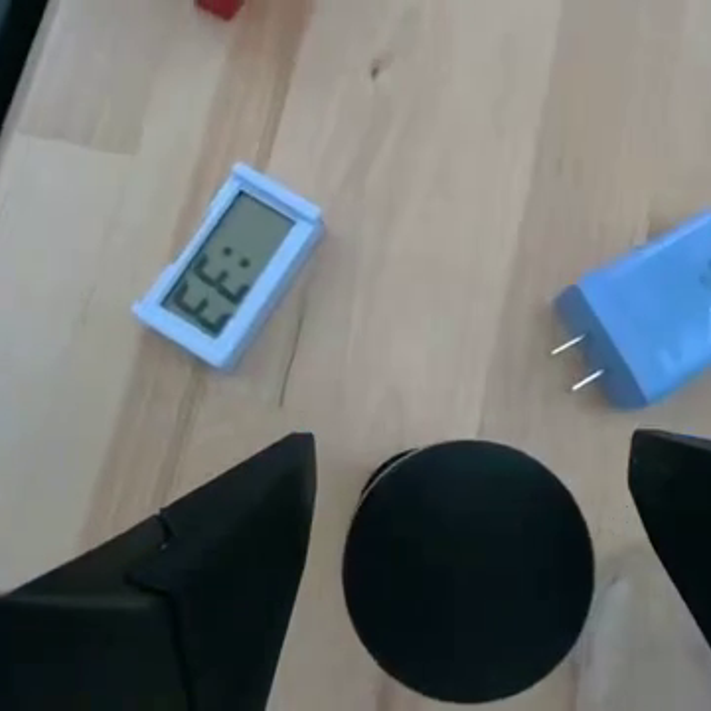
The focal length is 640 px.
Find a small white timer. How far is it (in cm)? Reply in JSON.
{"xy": [230, 265], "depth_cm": 21.1}
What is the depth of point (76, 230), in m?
0.22
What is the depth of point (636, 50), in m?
0.25
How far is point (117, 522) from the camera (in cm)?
20.7
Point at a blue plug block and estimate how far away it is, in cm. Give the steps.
Pixel: (664, 307)
Edges: (631, 251), (704, 369)
Span in pixels = √((704 − 631)² + (369 − 251)²) = 139 px
Actual span ≈ 4.3 cm
Depth = focal length × actual span / span in pixels = 640 × 4.3 / 139 = 19.8 cm
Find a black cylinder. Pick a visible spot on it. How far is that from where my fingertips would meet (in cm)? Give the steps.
Where the fingertips would meet: at (482, 461), depth ≈ 10.9 cm
Black cylinder: at (465, 573), depth ≈ 10.9 cm
Ahead = object depth − fingertip depth = 10.9 − 10.9 = 0.0 cm
Right of the fingertips ≈ -0.3 cm
Down from the fingertips ≈ 1.9 cm
Distance = √(ahead² + right² + down²) = √(0.0² + (-0.3)² + 1.9²) = 1.9 cm
